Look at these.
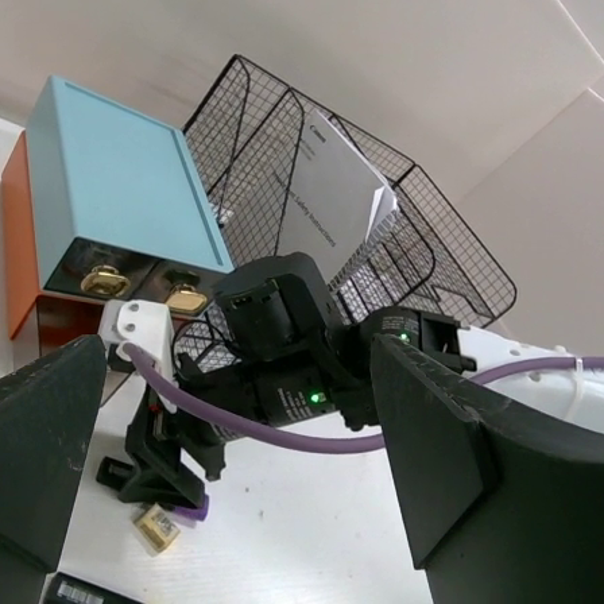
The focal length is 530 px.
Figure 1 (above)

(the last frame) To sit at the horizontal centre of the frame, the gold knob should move right.
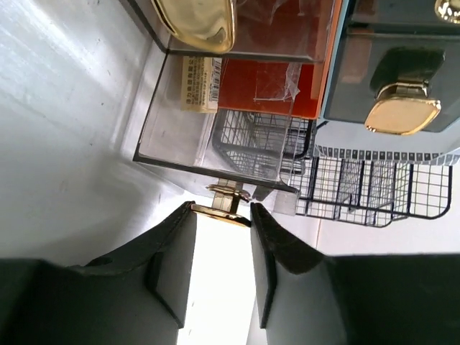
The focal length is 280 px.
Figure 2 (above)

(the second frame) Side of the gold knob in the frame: right.
